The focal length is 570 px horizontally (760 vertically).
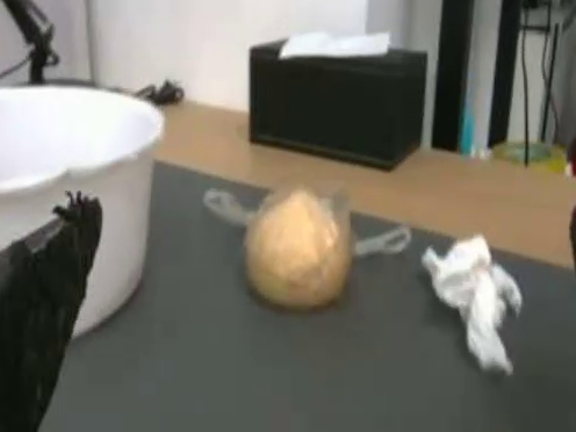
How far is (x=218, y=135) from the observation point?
31.64 inches

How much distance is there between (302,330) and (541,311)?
0.178 m

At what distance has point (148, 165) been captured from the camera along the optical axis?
39.1 centimetres

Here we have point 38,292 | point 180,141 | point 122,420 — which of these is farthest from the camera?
point 180,141

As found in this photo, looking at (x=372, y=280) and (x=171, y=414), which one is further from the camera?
(x=372, y=280)

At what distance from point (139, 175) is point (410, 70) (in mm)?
422

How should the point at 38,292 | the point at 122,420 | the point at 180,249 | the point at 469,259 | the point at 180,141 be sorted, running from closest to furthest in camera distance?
the point at 38,292 → the point at 122,420 → the point at 469,259 → the point at 180,249 → the point at 180,141

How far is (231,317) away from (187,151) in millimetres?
363

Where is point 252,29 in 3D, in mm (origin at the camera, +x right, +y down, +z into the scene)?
(-56, -225, 911)

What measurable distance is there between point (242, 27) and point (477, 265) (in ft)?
2.062

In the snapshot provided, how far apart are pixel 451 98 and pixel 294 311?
0.582 metres

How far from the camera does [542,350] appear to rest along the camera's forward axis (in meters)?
0.376

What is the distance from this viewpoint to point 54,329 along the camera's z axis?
4.08 inches

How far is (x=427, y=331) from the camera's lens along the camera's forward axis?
1.281 ft

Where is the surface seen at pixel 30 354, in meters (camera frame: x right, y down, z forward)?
(-0.043, 0.018, 0.095)

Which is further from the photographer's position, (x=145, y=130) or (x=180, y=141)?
(x=180, y=141)

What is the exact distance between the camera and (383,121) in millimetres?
676

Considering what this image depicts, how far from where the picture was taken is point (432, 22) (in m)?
1.070

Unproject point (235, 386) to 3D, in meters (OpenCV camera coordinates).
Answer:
(-0.032, 0.078, 0.345)

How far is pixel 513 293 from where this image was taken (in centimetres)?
40.7

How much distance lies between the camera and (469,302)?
37.7 cm

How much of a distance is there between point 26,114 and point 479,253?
0.380 m

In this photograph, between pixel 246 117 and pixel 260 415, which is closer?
pixel 260 415
